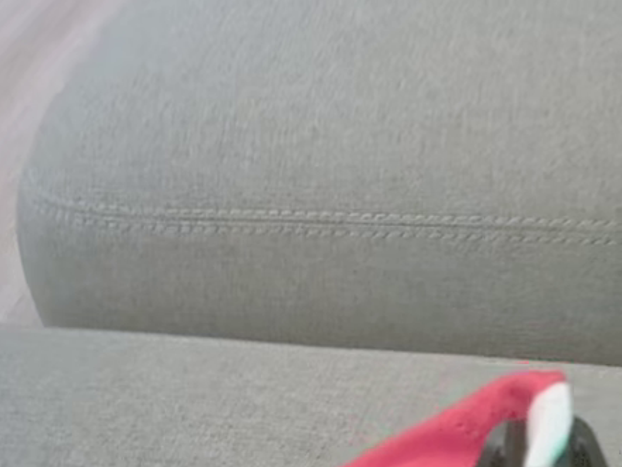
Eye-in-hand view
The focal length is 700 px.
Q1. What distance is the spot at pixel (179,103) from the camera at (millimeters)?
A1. about 418 millimeters

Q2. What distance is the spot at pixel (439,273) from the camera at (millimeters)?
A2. about 332 millimeters

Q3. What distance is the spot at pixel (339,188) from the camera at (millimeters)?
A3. about 360 millimeters

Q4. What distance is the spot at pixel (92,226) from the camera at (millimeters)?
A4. about 401 millimeters

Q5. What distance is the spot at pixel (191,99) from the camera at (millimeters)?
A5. about 418 millimeters

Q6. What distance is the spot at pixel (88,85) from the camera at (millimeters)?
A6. about 451 millimeters

